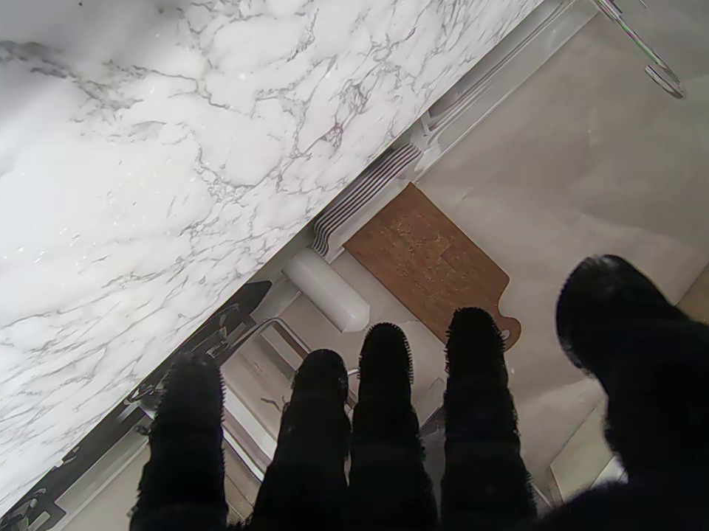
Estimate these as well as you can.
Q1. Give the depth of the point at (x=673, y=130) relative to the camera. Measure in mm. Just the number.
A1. 692

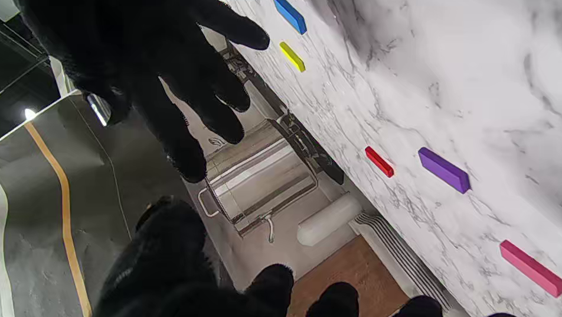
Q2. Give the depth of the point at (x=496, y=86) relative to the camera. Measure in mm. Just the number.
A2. 138

